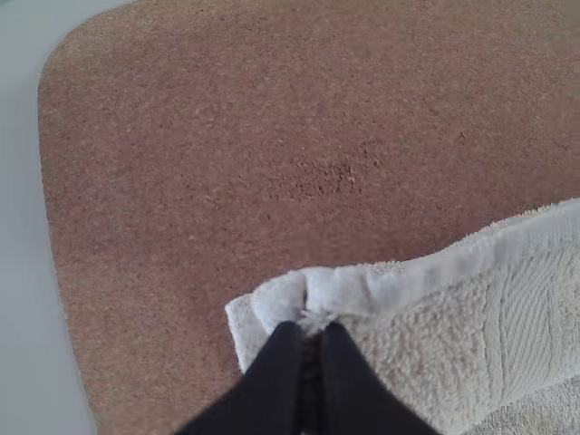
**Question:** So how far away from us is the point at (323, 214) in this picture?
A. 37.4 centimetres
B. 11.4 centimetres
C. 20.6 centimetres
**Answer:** C.

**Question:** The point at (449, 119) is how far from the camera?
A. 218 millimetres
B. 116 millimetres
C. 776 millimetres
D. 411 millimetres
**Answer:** A.

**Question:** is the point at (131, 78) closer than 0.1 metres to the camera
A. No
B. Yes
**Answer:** A.

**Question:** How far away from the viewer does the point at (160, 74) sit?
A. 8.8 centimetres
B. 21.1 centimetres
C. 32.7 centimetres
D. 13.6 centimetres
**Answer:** B.

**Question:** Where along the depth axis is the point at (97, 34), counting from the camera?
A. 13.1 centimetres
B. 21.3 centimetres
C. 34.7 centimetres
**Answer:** B.

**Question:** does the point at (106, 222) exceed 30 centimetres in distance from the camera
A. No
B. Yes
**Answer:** A.

